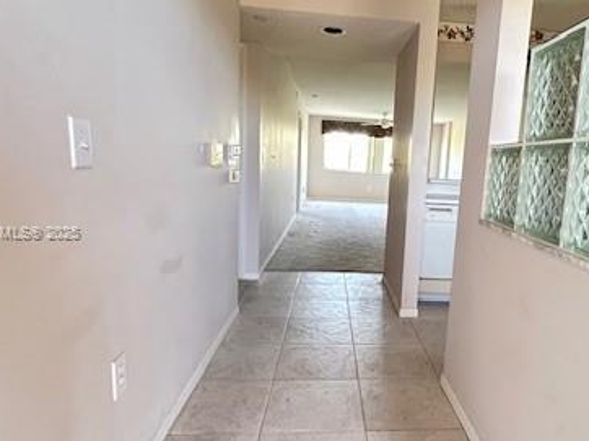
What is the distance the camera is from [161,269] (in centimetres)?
170

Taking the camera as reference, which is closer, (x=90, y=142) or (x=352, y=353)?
(x=90, y=142)

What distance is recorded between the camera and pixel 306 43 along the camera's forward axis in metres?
3.52

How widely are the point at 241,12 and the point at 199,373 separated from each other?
7.32 feet

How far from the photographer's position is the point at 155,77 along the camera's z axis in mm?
1568

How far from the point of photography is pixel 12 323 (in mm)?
941

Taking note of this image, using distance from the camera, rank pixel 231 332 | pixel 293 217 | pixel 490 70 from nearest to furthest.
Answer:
pixel 490 70 < pixel 231 332 < pixel 293 217

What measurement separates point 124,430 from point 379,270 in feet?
10.4

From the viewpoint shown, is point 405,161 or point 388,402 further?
point 405,161

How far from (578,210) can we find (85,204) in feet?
4.01

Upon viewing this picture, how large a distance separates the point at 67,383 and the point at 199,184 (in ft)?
3.78

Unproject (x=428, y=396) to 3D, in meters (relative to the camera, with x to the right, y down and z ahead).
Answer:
(0.65, 0.84, 1.93)

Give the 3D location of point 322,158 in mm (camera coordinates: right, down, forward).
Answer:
(866, -1603, 11192)

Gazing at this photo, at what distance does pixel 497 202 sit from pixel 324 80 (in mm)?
5013

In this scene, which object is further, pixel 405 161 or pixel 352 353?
pixel 405 161

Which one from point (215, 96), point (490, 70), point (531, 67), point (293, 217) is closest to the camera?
point (531, 67)

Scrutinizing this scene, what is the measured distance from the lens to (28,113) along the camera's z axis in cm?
97

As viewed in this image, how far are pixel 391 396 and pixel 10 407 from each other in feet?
4.91

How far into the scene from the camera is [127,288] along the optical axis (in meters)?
1.42

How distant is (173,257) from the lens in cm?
182

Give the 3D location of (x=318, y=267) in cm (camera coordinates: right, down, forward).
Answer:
(29, 49, 437)

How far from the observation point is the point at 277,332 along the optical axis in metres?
2.73

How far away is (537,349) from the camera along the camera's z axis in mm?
1099
